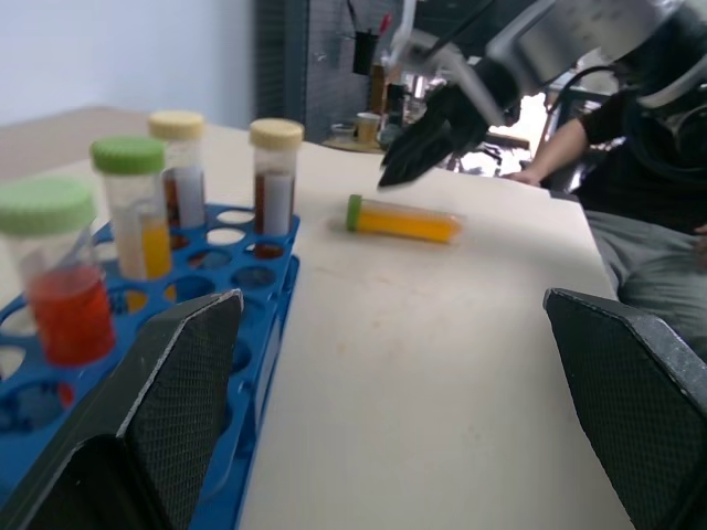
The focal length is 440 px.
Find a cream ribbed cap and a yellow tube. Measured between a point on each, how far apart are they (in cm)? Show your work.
Cream ribbed cap: at (278, 135), depth ≈ 27.3 cm
Yellow tube: at (369, 215), depth ≈ 41.7 cm
Offset across the image ≈ 7.1 cm
Depth offset = 41.7 - 27.3 = 14.4 cm
Total distance = √(offset across the image² + depth offset²) = √(7.1² + 14.4²) = 16.1 cm
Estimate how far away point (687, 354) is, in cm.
6.5
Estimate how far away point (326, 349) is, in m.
0.28
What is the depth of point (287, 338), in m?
0.28
